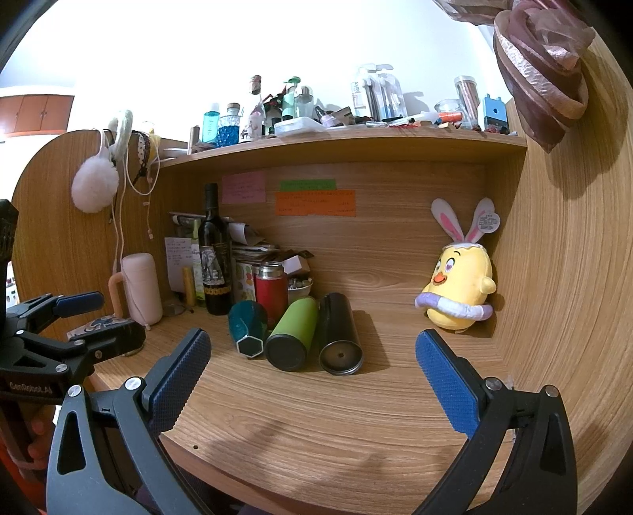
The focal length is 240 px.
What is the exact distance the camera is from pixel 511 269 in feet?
1.06

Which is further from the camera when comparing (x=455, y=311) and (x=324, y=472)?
(x=455, y=311)

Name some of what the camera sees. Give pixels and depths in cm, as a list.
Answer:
- chick toy (459, 293): 38.0 cm

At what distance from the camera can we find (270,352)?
34.2 centimetres

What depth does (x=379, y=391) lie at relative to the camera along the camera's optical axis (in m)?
0.29

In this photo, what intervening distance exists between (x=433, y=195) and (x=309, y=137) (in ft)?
1.06

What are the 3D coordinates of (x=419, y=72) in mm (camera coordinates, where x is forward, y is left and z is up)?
(438, -277, 490)

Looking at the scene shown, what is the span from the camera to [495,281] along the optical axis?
0.40 metres

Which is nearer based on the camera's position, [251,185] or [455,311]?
[455,311]

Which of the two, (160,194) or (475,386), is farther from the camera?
(160,194)

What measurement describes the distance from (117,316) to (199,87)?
78.1 cm

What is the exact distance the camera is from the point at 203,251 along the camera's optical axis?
49.2 cm

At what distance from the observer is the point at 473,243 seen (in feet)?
1.34

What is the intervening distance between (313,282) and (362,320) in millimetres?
159

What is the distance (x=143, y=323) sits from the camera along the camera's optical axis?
0.43 meters

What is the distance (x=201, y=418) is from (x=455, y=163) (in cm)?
66.9

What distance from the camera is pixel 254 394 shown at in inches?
11.50

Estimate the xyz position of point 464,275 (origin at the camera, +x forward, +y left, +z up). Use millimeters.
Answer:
(384, -279, -22)
